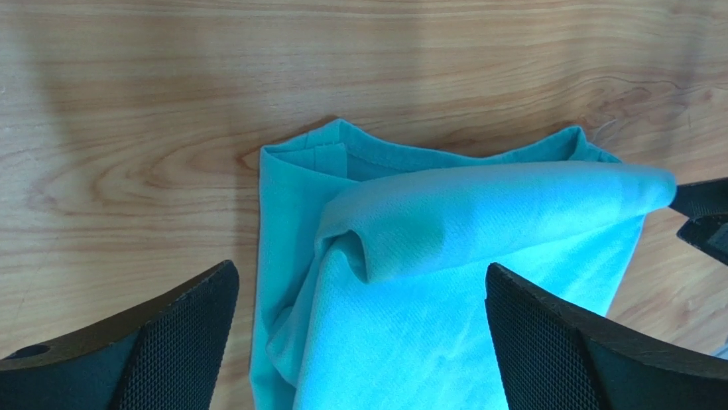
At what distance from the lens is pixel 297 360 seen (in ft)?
0.587

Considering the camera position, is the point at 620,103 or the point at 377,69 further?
the point at 620,103

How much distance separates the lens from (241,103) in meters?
0.176

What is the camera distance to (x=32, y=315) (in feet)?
0.545

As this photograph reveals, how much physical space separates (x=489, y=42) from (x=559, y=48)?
0.054 meters

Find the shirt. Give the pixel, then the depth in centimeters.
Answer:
[430,292], 19.4 centimeters

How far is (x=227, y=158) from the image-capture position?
0.181 metres

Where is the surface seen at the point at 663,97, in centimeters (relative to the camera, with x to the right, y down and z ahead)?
(21.8, -7.8, 31.4)

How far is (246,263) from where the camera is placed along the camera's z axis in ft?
0.663

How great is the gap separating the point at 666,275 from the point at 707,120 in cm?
16.0

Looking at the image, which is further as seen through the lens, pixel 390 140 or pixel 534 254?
pixel 534 254

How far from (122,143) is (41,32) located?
1.65 inches

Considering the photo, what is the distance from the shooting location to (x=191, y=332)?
0.351 feet

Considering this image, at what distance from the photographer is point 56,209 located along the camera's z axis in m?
0.158

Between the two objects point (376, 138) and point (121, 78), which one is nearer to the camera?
point (121, 78)

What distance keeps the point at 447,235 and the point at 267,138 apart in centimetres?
8.7

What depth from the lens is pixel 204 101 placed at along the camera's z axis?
0.169m

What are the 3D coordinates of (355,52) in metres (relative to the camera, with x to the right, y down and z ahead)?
(-0.004, -0.067, 0.191)
